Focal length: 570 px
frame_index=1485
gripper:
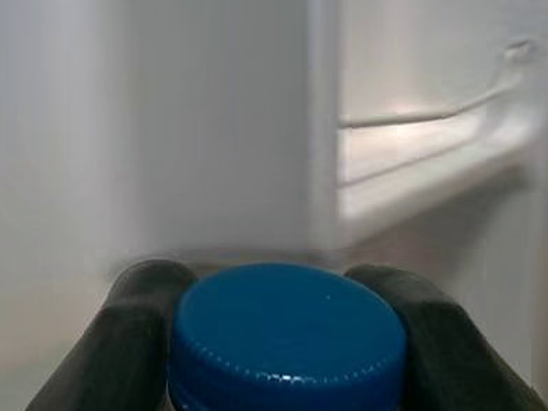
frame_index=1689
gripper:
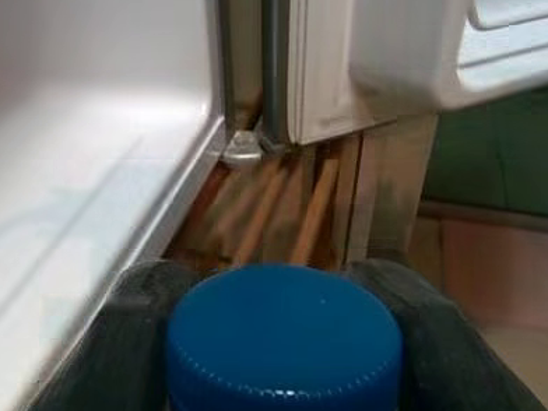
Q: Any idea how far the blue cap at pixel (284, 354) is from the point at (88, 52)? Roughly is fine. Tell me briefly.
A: Close to 28 cm.
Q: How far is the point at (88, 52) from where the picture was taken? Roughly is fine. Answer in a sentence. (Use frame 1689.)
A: The camera is 31 cm from the point at (88, 52).
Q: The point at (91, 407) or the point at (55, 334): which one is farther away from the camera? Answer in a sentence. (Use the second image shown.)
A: The point at (55, 334) is deeper.
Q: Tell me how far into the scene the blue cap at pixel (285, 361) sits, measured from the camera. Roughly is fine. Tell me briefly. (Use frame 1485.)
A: Maybe 6 cm.
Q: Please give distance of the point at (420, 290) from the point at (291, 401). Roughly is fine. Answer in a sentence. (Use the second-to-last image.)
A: The distance is about 3 cm.
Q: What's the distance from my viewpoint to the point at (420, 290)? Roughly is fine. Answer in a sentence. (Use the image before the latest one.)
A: The depth is 8 cm.
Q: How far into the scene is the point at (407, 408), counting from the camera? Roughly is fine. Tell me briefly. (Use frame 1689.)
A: About 7 cm from the camera.
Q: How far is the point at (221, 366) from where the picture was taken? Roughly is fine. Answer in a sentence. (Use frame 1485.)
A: I'd say 6 cm.
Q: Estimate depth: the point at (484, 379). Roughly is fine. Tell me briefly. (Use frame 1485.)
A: 7 cm or so.
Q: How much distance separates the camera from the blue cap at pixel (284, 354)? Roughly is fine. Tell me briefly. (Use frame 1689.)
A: Approximately 6 cm.
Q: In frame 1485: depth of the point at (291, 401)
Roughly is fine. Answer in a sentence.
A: It's roughly 6 cm from the lens.
